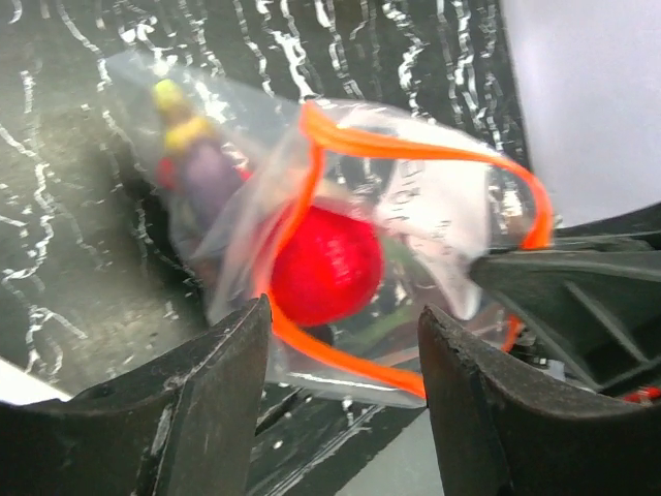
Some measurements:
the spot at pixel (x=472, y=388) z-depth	8.1cm.
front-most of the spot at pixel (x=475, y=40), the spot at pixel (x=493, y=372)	The spot at pixel (x=493, y=372).
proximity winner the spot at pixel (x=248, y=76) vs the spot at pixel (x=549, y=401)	The spot at pixel (x=549, y=401).
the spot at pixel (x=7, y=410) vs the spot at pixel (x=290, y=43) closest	The spot at pixel (x=7, y=410).
